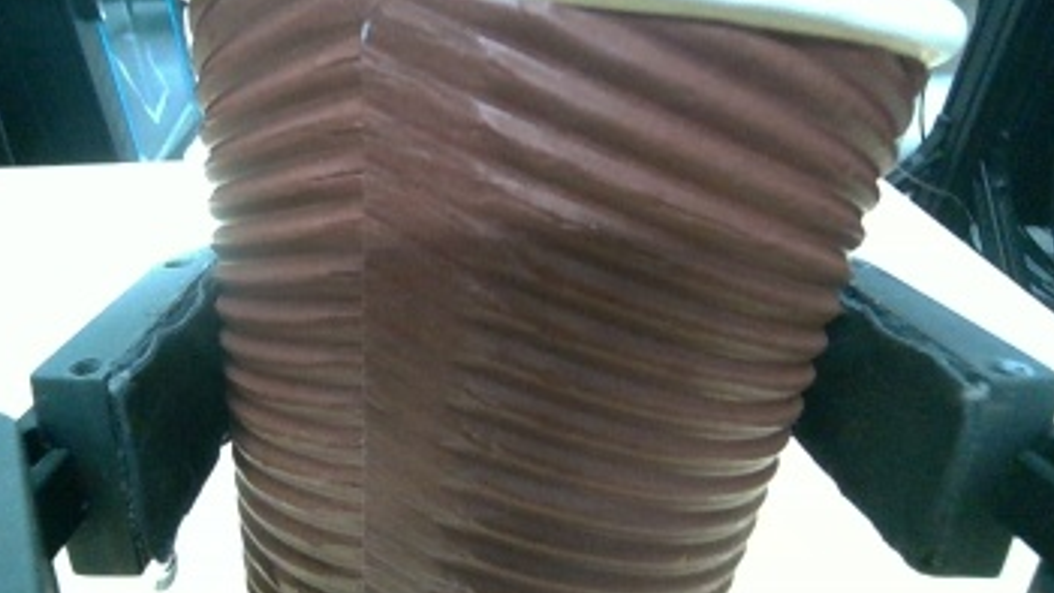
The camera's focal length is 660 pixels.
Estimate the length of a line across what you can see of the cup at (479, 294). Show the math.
Real span ~ 6.8 cm
Edges: (221, 294), (835, 294)
Span in pixels = 835 - 221 = 614 px
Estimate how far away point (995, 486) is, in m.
0.066
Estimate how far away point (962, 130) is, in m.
1.086
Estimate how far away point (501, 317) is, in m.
0.060
